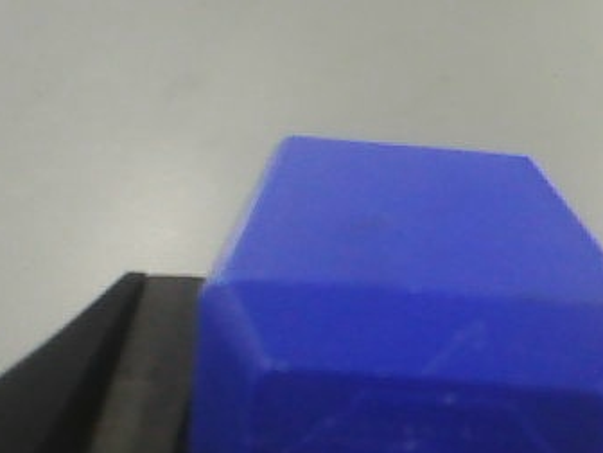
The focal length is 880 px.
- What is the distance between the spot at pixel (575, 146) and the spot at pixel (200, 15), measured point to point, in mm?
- About 815 mm
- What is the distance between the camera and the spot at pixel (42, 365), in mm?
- About 98 mm
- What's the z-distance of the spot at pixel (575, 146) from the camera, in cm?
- About 166.5 cm
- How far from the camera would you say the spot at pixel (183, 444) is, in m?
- About 0.093 m
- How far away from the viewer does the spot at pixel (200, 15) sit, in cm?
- About 185.3 cm
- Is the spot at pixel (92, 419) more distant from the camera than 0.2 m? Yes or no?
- No
